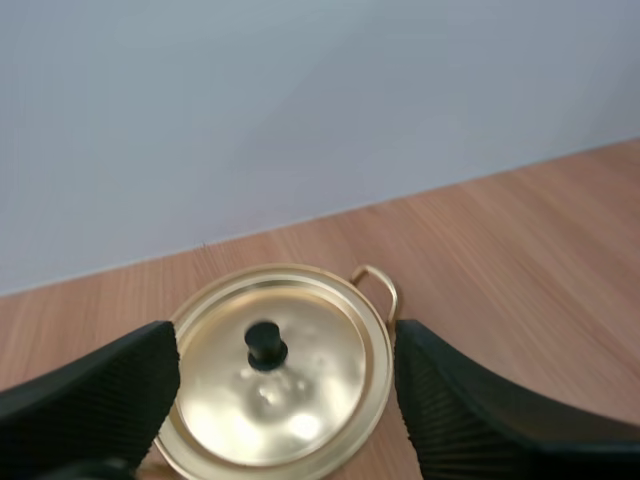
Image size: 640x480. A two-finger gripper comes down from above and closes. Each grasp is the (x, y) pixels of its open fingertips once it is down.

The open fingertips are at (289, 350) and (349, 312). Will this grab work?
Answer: No

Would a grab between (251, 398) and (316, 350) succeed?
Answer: No

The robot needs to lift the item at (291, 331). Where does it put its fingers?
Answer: [[236, 326], [292, 389]]

